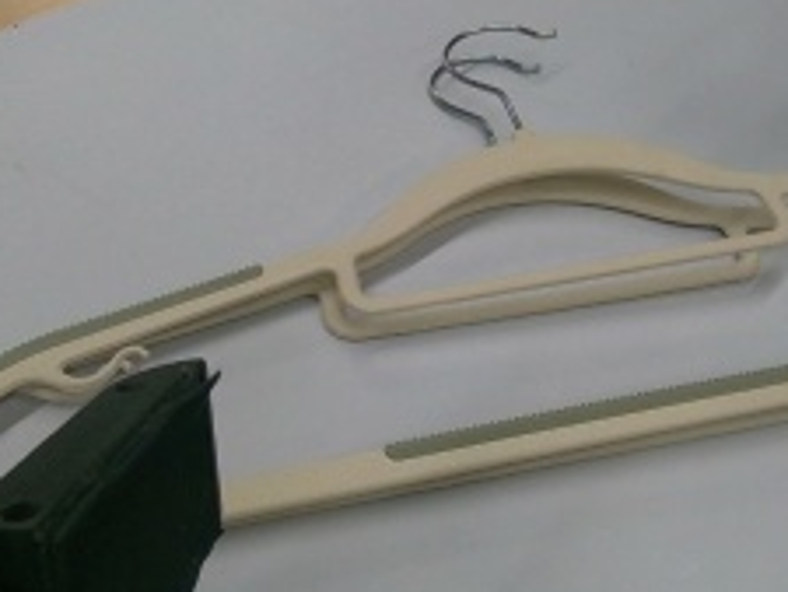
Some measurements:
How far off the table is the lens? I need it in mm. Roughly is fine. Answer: 192 millimeters
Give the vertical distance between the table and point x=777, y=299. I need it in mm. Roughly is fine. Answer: 0 millimeters
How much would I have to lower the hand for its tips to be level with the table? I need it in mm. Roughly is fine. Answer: 98 millimeters
